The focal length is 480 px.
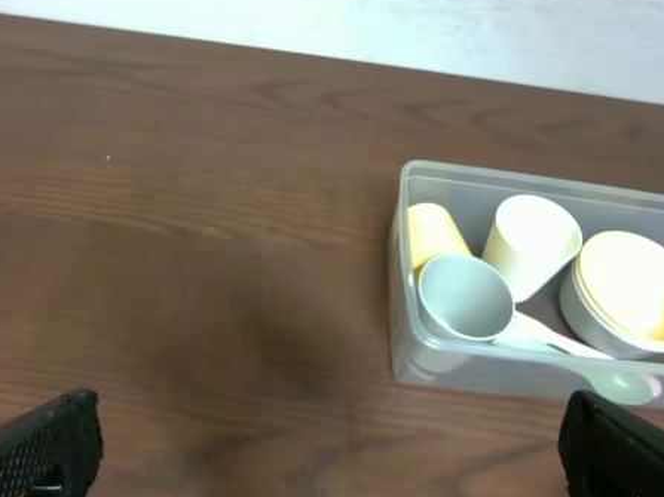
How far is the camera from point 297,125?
586 mm

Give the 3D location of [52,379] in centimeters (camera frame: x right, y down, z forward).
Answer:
(-21.4, 10.0, 36.4)

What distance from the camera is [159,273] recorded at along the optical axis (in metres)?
0.434

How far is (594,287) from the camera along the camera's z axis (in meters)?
0.417

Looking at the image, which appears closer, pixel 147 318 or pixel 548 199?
pixel 147 318

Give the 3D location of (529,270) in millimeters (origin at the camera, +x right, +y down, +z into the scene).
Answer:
(168, 19, 412)

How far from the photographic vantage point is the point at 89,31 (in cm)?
63.9

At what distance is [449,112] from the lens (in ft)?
2.126

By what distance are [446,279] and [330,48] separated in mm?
416

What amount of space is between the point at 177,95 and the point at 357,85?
23.6cm

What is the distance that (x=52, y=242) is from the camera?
436 millimetres

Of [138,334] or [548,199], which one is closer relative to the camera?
[138,334]

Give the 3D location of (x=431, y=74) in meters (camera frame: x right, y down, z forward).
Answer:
(0.143, -0.251, 0.695)

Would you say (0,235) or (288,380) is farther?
(0,235)

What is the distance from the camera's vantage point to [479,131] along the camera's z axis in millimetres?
633

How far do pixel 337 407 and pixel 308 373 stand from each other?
1.44 inches

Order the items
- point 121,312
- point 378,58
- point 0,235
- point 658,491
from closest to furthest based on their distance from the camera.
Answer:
1. point 658,491
2. point 121,312
3. point 0,235
4. point 378,58

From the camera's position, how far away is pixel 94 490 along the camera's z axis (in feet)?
1.065

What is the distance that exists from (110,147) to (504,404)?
1.539 feet

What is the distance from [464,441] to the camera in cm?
38.5

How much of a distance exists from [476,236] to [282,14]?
0.387 meters

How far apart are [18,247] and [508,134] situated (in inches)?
22.81

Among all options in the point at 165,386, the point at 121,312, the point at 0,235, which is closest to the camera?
the point at 165,386
